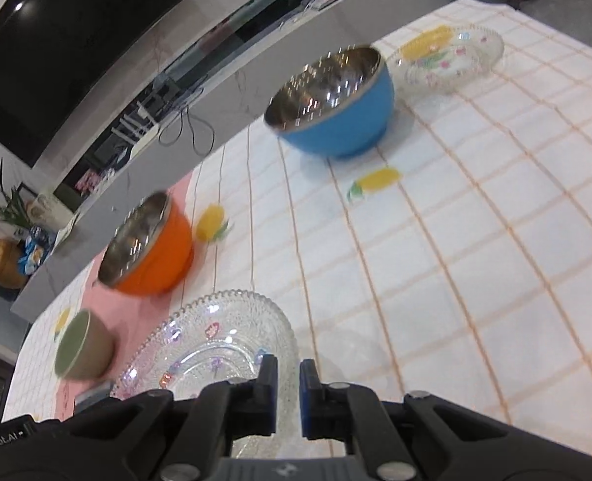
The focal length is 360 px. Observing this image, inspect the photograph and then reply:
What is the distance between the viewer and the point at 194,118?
1.480m

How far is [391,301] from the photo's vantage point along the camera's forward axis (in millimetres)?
226

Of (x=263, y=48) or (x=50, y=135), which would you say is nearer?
(x=263, y=48)

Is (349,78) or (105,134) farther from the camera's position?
(105,134)

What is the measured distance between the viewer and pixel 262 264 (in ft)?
1.073

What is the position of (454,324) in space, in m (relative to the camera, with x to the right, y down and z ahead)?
(0.089, 0.045, 0.191)

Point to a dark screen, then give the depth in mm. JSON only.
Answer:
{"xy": [65, 42], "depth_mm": 1253}

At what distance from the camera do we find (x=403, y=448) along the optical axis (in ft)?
0.197

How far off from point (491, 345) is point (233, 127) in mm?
1522

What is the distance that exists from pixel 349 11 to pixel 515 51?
1.217 metres

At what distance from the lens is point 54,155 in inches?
66.46

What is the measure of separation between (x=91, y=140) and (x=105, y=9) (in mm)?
733

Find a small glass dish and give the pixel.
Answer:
[451,58]

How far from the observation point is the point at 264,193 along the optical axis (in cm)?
40.4

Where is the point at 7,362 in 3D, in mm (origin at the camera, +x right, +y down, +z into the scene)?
(-2132, 834, 1986)

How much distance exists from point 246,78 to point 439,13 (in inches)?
43.29

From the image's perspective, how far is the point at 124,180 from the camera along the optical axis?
1.605m

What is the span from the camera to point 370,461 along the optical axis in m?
0.056

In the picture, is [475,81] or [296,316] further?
[475,81]
